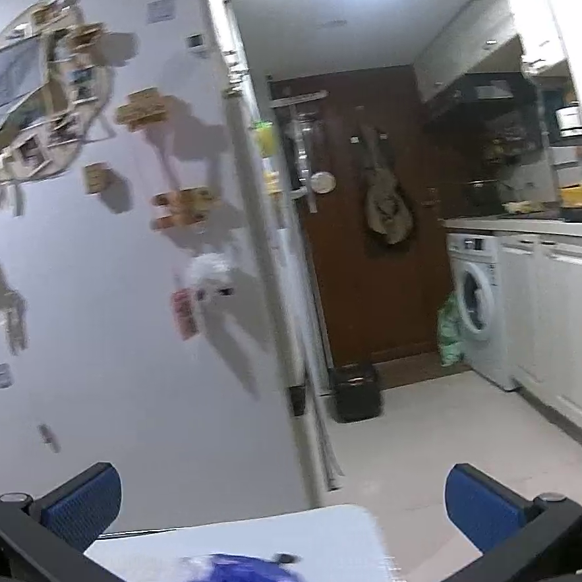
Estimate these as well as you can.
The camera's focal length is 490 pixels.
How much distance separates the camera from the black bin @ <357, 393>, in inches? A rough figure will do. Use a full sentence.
In camera coordinates, the black bin @ <357, 393> has a depth of 99 inches.
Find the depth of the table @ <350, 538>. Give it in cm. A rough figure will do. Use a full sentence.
In camera coordinates, the table @ <350, 538> has a depth of 48 centimeters.
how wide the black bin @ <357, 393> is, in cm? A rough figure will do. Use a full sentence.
From the image, the width of the black bin @ <357, 393> is estimated at 27 centimeters.
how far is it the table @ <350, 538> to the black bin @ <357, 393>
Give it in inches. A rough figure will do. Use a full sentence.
A straight line from the table @ <350, 538> to the black bin @ <357, 393> would be 81 inches long.
